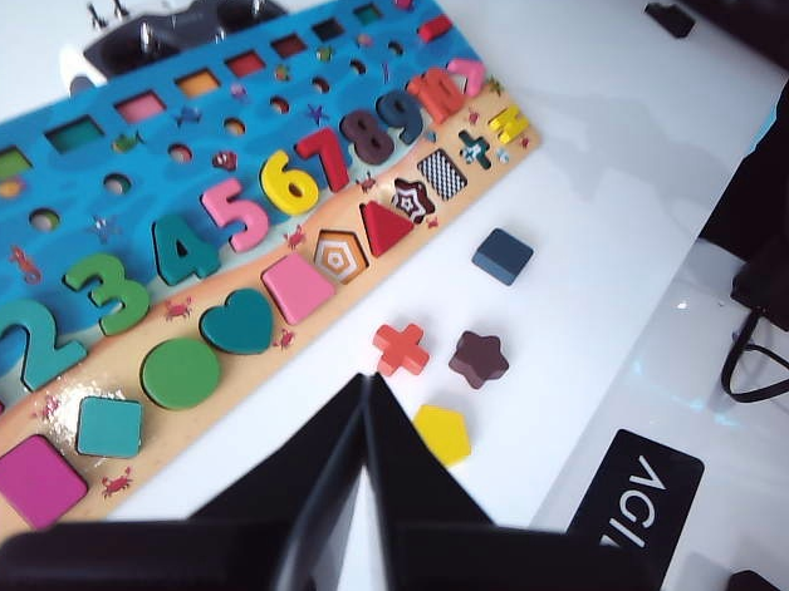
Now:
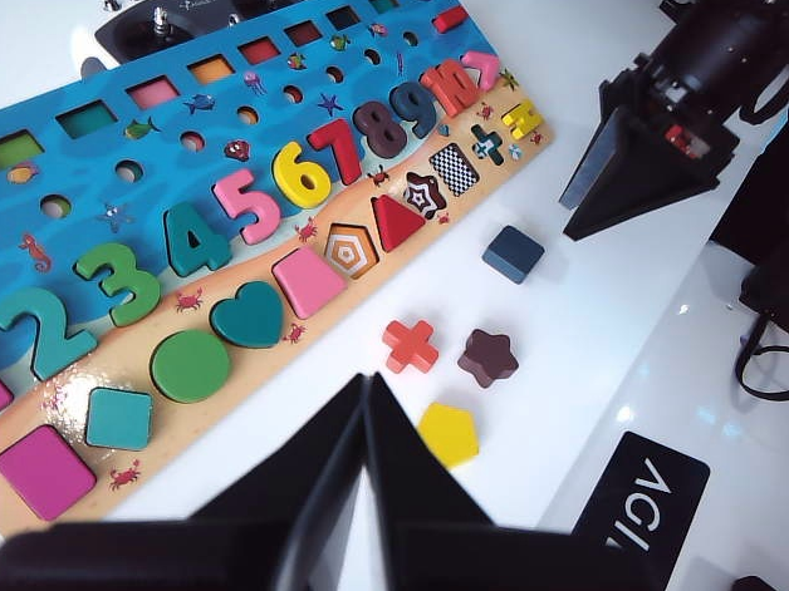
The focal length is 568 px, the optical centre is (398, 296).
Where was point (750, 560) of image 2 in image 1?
[747, 554]
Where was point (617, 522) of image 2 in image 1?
[612, 520]
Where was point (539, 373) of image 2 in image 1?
[530, 373]
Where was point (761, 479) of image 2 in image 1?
[758, 475]
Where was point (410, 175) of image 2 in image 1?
[398, 180]
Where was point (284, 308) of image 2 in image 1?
[274, 314]
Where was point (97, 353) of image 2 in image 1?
[87, 362]
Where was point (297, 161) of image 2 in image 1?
[284, 170]
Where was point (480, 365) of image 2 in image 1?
[471, 367]
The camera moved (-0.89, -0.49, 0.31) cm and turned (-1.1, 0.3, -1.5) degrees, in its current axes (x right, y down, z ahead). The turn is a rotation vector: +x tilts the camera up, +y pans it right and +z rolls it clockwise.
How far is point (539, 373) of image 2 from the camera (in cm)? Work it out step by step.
Match in image 1: (530, 373)
Lens distortion: small
Without the rotation = (530, 373) rotated by (1.1, -0.3, 1.5) degrees = (525, 365)
Shift in x = 525 - 539 = -14 px
Pixels from centre = 525 - 398 = 127 px
Depth = (focal length * move right - pixels from centre * move ahead) / shift = (568 * (-0.89) - 127 * 0.31) / (-14) = (-505.52 - 39.37) / (-14) = -544.89 / (-14) = 38.9 cm
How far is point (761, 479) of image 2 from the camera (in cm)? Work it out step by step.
Match in image 1: (758, 475)
Lens distortion: small
Without the rotation = (758, 475) rotated by (1.1, -0.3, 1.5) degrees = (747, 472)
Shift in x = 747 - 761 = -14 px
Pixels from centre = 747 - 398 = 349 px
Depth = (focal length * move right - pixels from centre * move ahead) / shift = (568 * (-0.89) - 349 * 0.31) / (-14) = (-505.52 - 108.19) / (-14) = -613.71 / (-14) = 43.8 cm
